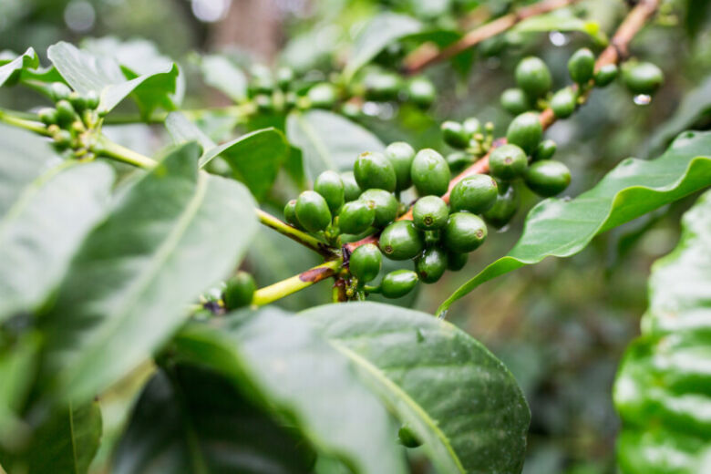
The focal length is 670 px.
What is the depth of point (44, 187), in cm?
15.4
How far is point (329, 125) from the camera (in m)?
0.298
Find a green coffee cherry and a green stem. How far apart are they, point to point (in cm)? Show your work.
Green coffee cherry: at (548, 178), depth ≈ 22.9 cm
Green stem: at (295, 283), depth ≈ 18.8 cm
Offset in the image plane ≈ 8.8 cm
Depth offset = 22.9 − 18.8 = 4.1 cm
Distance = √(offset in the image plane² + depth offset²) = √(8.8² + 4.1²) = 9.7 cm
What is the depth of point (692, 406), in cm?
15.7
